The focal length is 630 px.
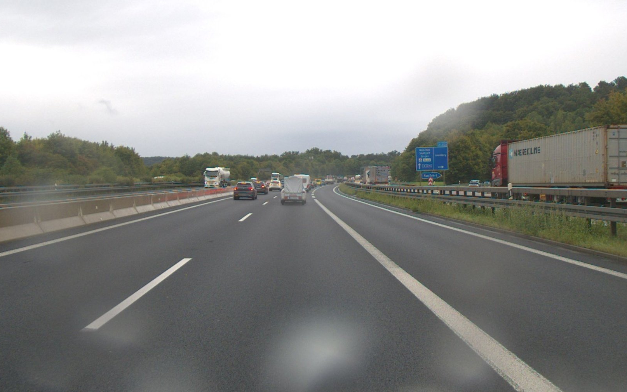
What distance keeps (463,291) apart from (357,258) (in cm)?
410

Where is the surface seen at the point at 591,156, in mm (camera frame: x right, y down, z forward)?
(12860, -1738, 28976)

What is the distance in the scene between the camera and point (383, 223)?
24.2 meters

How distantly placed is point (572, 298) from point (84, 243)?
11.7 metres

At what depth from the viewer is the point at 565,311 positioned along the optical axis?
7697 millimetres

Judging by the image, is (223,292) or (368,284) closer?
(223,292)

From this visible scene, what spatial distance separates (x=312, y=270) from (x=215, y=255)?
3116 mm

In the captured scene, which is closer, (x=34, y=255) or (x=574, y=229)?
(x=34, y=255)

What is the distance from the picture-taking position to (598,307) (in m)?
7.87

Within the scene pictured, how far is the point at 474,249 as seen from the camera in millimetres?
14788

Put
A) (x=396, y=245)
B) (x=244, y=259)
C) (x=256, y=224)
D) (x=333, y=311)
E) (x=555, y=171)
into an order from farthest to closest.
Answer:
1. (x=555, y=171)
2. (x=256, y=224)
3. (x=396, y=245)
4. (x=244, y=259)
5. (x=333, y=311)

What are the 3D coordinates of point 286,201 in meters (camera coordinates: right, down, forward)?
(-1.82, 0.32, 42.48)

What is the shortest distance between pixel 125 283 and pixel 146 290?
0.84 meters

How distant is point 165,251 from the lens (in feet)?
44.9

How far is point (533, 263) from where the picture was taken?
1205 centimetres

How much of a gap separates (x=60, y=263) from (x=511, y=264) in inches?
333

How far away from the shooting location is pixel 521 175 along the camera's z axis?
123ft

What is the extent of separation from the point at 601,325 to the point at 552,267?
203 inches

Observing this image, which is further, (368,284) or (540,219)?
(540,219)

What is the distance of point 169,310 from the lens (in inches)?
294

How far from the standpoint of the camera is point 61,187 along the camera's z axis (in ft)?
201

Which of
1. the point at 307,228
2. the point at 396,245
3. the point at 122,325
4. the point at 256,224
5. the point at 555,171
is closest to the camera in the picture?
the point at 122,325

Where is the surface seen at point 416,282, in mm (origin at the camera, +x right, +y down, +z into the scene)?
(1600, 1277, 9806)
